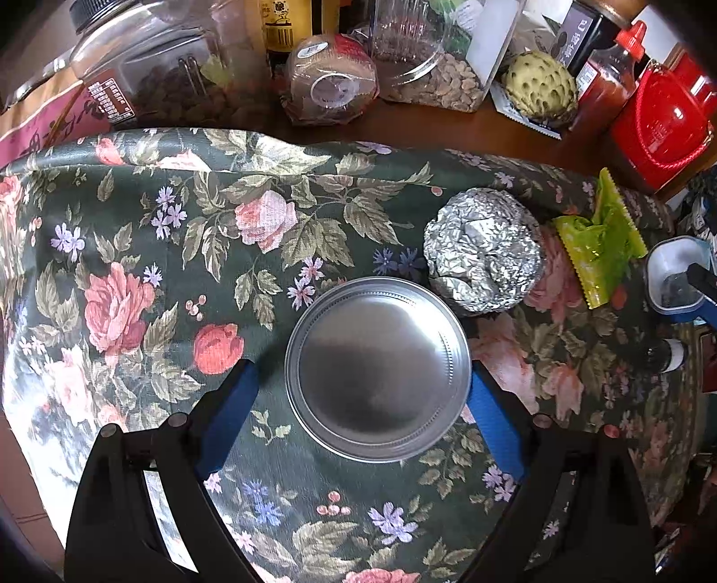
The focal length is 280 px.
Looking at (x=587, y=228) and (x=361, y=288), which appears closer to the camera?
(x=361, y=288)

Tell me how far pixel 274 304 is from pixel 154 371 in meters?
0.07

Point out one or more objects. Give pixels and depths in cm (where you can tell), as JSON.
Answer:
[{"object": "bench", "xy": [448, 130], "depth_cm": 15.0}, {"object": "green wrapper", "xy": [598, 249]}, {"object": "floral cloth", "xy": [135, 251], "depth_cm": 10.6}, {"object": "foil ball", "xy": [484, 249], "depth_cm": 9.2}, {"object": "round tin lid", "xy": [379, 370], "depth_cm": 10.4}]

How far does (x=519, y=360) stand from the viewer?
0.366ft

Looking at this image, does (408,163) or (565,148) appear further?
(565,148)

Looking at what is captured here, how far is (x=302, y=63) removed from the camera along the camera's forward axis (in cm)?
10.8

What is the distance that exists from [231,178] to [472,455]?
0.571 ft

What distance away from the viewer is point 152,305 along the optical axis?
0.351ft

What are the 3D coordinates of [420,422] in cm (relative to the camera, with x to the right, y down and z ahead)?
(2.4, 5.2, 9.7)

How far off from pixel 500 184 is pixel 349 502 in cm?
16.3

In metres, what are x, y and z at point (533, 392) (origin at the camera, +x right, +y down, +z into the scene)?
(0.085, 0.050, 0.107)

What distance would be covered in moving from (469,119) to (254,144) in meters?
0.16

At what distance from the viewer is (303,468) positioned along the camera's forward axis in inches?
3.73

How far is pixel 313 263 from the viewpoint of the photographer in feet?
0.39

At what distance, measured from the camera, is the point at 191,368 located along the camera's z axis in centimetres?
10.2

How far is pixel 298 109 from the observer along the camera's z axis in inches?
4.81

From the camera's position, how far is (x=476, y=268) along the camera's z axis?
94 millimetres

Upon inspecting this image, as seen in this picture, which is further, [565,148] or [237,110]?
[565,148]
